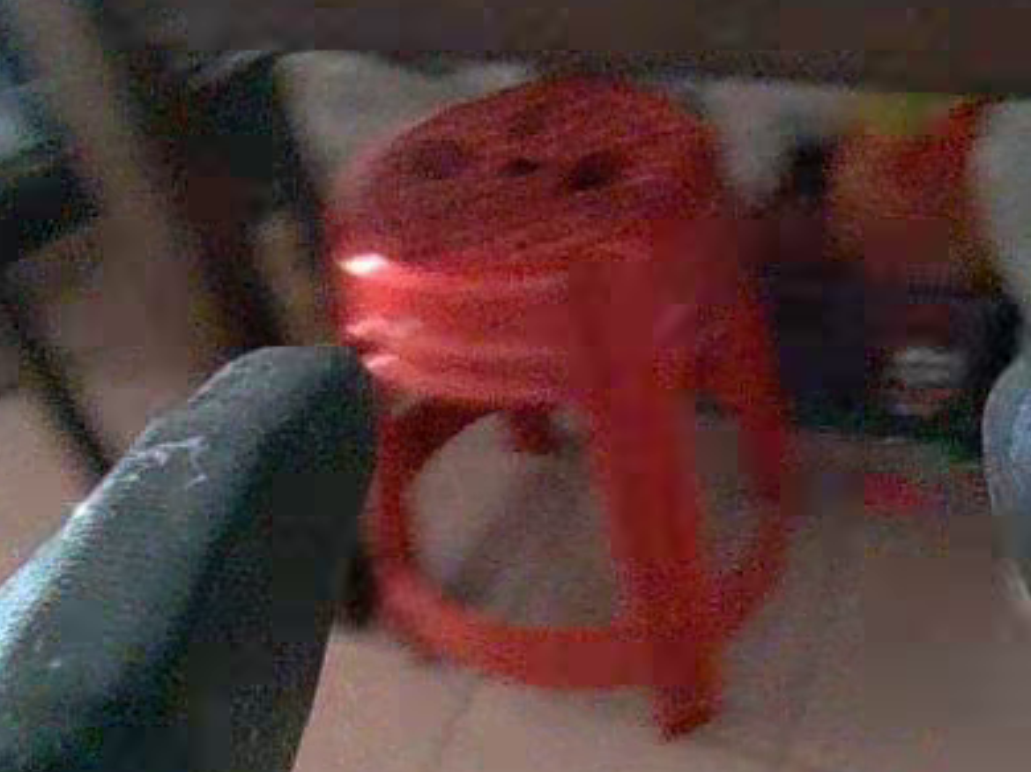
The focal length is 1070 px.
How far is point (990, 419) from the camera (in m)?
0.10
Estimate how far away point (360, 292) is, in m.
0.72
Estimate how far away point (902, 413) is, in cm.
110.4
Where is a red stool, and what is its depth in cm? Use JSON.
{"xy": [537, 247], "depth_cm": 67.7}
